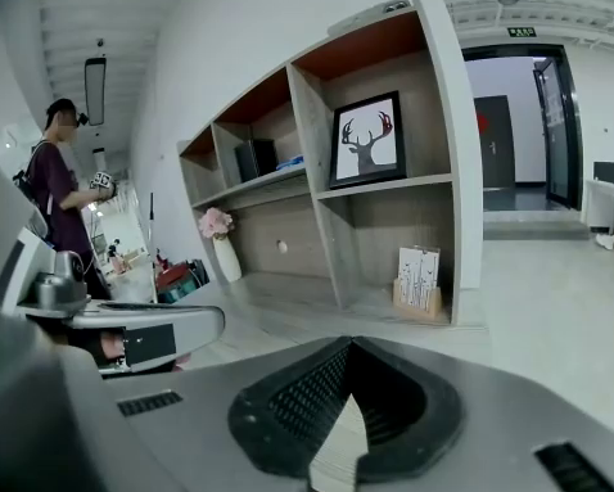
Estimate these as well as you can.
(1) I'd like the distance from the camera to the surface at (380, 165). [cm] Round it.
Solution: The surface at (380, 165) sits about 31 centimetres away.
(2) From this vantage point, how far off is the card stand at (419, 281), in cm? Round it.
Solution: It's about 35 centimetres away.
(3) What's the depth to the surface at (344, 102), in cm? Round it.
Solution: 38 centimetres from the camera.
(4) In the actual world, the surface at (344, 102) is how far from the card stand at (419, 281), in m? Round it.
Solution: The distance is about 0.44 metres.
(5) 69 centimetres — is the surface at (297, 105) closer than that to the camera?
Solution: Yes.
